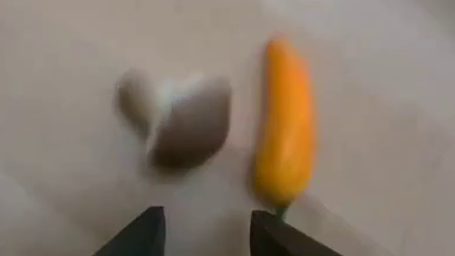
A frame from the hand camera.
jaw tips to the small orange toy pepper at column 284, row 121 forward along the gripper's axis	0.01 meters
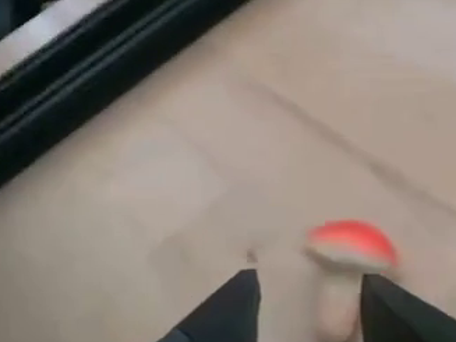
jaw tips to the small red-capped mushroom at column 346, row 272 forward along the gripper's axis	0.03 meters
